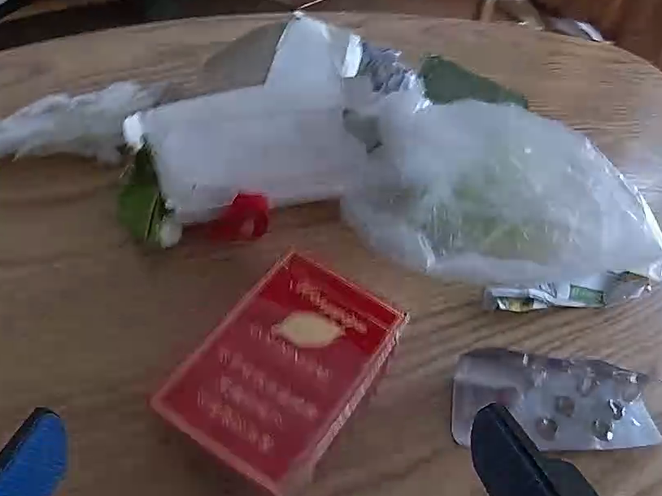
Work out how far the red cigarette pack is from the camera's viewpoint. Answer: 0.161 m
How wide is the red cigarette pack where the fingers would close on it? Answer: 0.054 m
